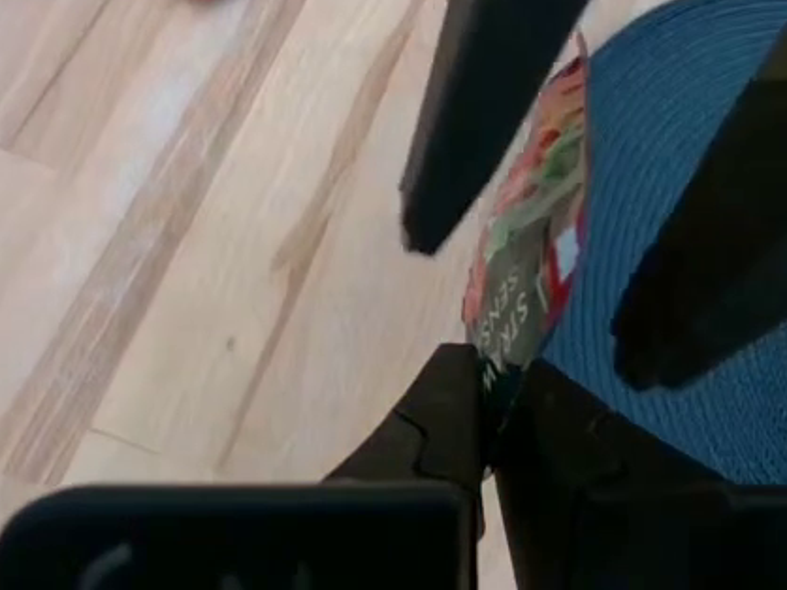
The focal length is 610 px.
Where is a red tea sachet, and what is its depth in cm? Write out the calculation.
Position in the image: (533, 234)
Edges: (483, 388), (585, 84)
Size in pixels = √((585 − 483)² + (388 − 84)²) = 321 px
Physical size ≈ 4.6 cm
Depth = focal length × physical size ÷ size in pixels = 610 × 4.6 ÷ 321 = 8.7 cm
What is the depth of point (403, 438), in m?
0.068
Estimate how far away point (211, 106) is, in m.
0.243
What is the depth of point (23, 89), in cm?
23.3
